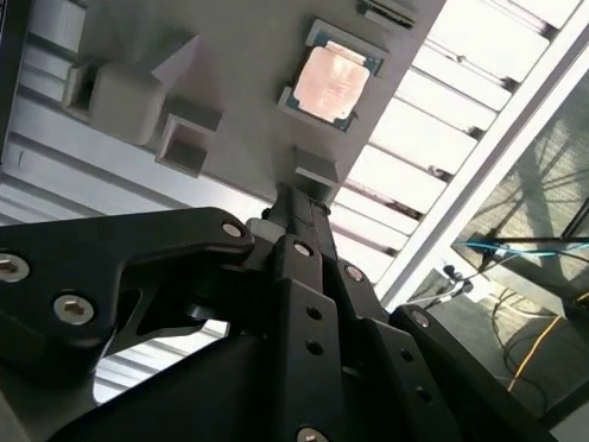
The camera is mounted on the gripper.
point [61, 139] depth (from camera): 36.1 centimeters
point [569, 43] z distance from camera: 33.8 centimeters
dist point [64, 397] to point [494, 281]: 149.7 centimeters
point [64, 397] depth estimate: 6.6 centimeters
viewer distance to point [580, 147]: 126.9 centimeters
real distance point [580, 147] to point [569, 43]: 108.5 centimeters
